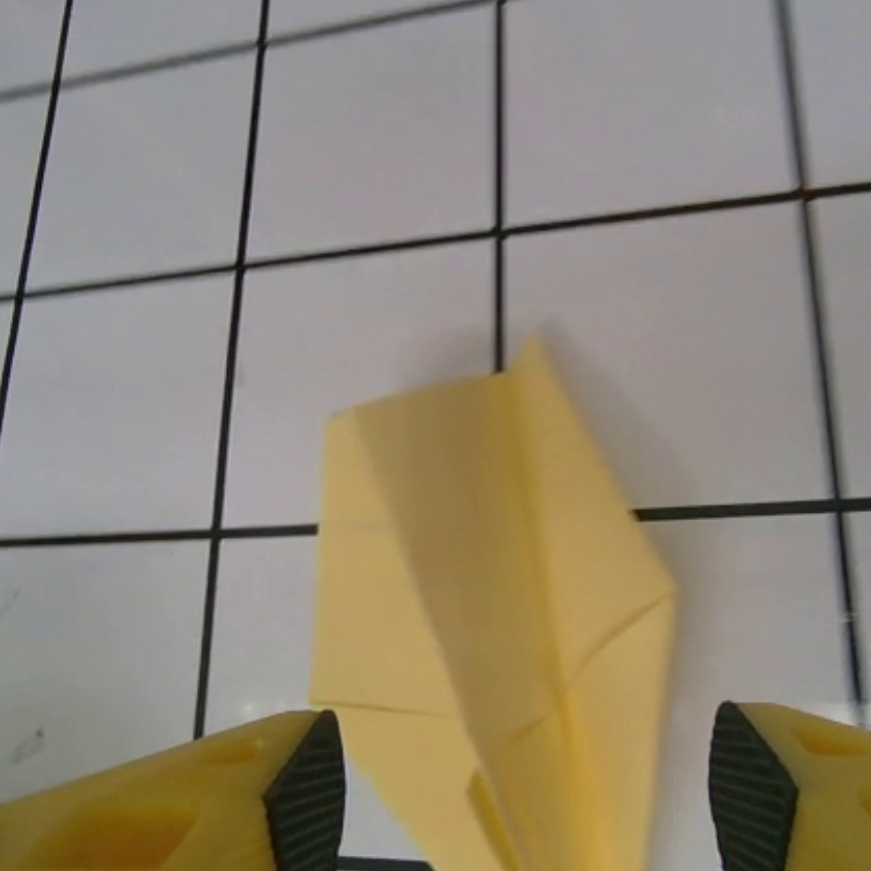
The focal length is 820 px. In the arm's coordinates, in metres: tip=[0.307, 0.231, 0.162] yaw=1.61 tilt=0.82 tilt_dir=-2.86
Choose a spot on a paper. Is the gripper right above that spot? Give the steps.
Paper: at (497, 595)
Where the gripper would land: (654, 731)
Gap right in the picture ≈ -0.044 m
Gap up in the picture ≈ 0.040 m
Picture right, in the arm's axes = (cos(yaw), sin(yaw)) = (cos(1.61), sin(1.61)) = (-0.039, 0.999)
Picture up, in the arm's axes = (-sin(yaw), cos(yaw)) = (-0.999, -0.039)
Move = gap right × picture right + gap up × picture up = -0.044 × (-0.039, 0.999) + 0.040 × (-0.999, -0.039) = (-0.038, -0.046) m
New position = tip + move = (0.307, 0.231) + (-0.038, -0.046) = (0.269, 0.185) m
Length of the move = √((-0.038)² + (-0.046)²) = 0.060 m
Lined up (within 0.02 m)? 0.060 ≥ 0.02, so no
